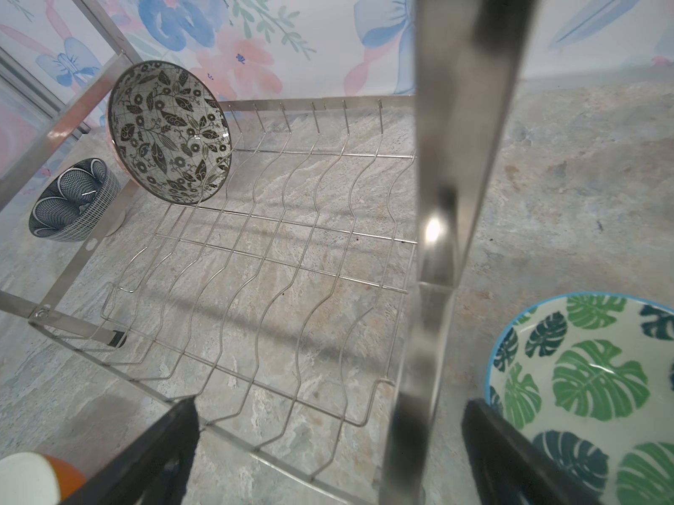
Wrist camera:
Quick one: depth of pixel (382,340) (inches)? ~9.2 inches
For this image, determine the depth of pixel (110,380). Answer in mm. ~283 millimetres
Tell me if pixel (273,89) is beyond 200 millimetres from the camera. yes
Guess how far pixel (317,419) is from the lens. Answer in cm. ~21.9 centimetres
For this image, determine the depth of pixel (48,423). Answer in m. ~0.278 metres
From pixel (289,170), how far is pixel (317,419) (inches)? ~10.2 inches
